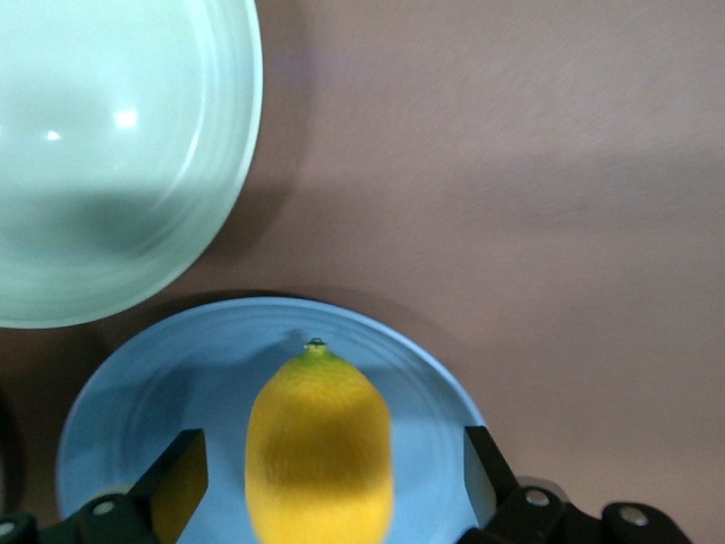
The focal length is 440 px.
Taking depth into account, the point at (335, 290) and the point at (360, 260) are 18 millimetres apart.
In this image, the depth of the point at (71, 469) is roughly 197 millimetres.
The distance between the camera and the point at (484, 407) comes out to 215 millimetres.
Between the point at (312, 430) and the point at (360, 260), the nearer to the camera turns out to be the point at (312, 430).
